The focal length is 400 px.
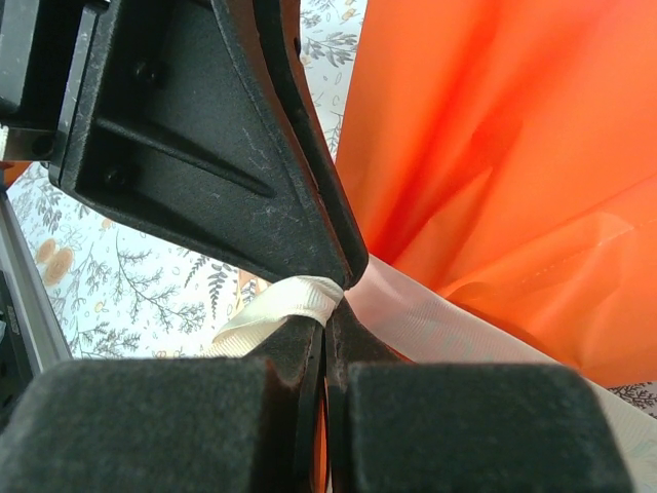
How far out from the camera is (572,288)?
6.64 inches

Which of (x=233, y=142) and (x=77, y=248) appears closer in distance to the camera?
(x=233, y=142)

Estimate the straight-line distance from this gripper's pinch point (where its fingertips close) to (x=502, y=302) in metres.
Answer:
0.09

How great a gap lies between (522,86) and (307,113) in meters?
0.13

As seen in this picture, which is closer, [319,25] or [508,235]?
[508,235]

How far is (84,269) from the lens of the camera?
370 millimetres

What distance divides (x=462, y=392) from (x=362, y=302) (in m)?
0.13

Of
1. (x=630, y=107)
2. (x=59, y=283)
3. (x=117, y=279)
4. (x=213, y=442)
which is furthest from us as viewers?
(x=59, y=283)

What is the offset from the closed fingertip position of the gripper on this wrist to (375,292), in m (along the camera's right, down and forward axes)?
(0.020, 0.000, 0.016)

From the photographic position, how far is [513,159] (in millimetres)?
194

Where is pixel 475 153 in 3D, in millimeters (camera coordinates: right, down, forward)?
(73, -46, 203)

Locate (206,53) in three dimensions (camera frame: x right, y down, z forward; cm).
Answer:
(-3.3, -5.0, 10.6)

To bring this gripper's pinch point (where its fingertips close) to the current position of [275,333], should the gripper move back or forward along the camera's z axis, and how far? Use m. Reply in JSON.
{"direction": "back", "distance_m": 0.051}

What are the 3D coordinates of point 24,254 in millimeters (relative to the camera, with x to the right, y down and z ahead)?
(-333, 10, 434)

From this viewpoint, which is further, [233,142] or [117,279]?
[117,279]

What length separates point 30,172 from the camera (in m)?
0.53

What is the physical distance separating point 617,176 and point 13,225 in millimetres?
588

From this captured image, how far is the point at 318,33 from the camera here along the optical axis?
374mm

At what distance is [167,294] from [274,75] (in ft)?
0.77

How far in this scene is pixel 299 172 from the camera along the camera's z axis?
0.11 meters

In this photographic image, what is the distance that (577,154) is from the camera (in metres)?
0.18

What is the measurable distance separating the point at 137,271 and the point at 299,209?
0.27 metres

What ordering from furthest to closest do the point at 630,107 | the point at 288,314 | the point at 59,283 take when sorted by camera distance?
1. the point at 59,283
2. the point at 630,107
3. the point at 288,314

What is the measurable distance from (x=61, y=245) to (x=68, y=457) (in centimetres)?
45.6

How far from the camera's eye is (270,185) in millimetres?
111

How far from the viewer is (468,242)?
0.20 metres

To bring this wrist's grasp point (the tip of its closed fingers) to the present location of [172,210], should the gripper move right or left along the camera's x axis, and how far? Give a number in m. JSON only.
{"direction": "left", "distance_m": 0.045}
